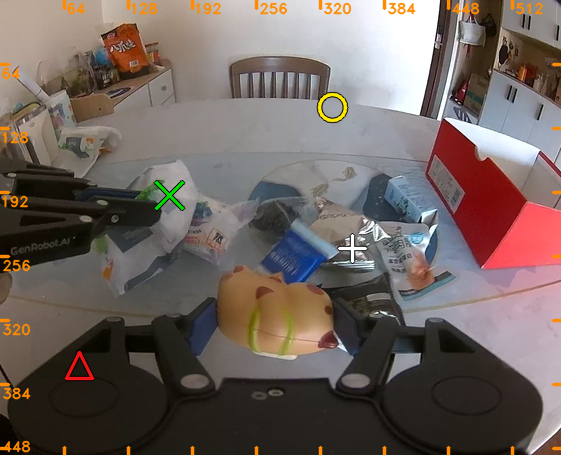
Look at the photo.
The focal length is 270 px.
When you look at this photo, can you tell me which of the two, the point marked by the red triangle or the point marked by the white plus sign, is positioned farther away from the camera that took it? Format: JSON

{"answer": "point marked by the white plus sign"}

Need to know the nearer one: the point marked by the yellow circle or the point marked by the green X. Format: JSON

{"answer": "point marked by the green X"}

